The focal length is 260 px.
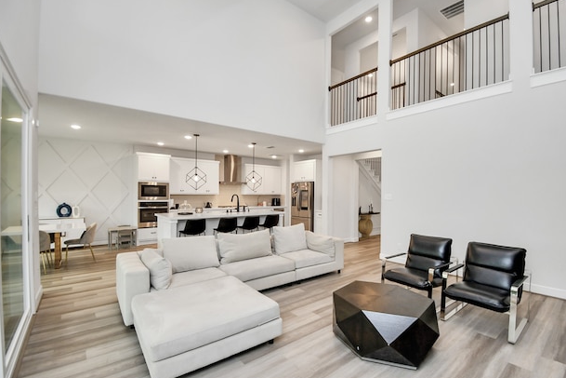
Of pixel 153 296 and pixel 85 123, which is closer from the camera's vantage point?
pixel 153 296

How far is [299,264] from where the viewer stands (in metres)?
3.89

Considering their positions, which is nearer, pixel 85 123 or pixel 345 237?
pixel 85 123

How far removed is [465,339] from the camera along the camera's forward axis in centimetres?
248

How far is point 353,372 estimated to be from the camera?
202 cm

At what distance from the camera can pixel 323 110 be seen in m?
6.60

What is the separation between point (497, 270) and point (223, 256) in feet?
10.8

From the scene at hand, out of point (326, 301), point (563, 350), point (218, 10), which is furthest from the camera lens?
point (218, 10)

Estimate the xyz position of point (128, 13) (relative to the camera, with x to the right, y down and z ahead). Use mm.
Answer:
(-2298, -2608, 3917)

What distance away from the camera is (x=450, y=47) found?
6.98 meters

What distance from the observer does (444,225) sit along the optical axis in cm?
446

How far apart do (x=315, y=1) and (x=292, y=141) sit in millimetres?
3132

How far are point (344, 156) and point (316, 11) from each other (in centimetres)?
352

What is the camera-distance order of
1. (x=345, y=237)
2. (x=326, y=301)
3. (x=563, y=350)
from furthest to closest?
(x=345, y=237) → (x=326, y=301) → (x=563, y=350)

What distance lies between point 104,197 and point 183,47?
14.6 feet

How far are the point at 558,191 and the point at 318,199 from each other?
493cm

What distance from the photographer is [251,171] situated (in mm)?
9012

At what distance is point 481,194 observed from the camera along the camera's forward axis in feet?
13.3

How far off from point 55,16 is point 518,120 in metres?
6.43

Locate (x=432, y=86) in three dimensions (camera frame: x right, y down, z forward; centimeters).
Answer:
(357, -245, 625)

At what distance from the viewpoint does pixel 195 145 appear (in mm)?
7198

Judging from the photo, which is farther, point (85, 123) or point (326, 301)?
point (85, 123)

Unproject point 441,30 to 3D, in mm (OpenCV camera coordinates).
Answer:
(4298, -4287, 7076)
